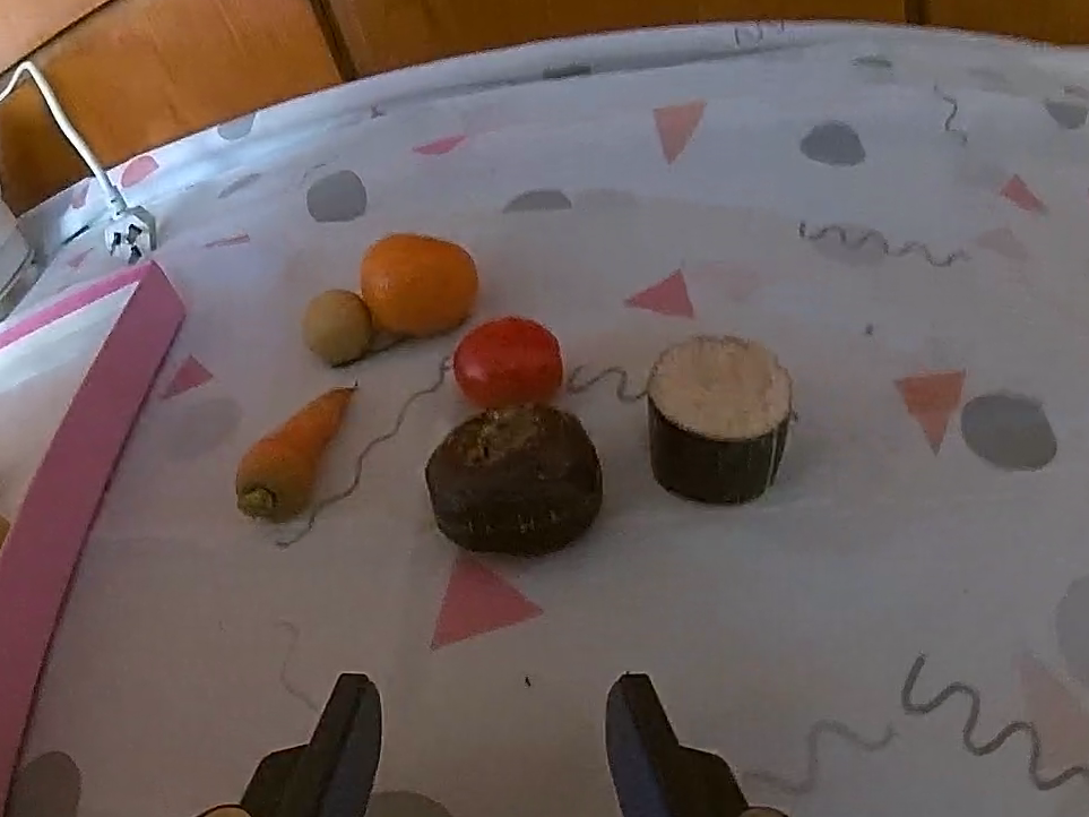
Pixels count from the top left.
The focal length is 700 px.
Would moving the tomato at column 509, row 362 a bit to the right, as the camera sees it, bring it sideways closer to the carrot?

no

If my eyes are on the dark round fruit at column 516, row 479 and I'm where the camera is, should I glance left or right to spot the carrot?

left

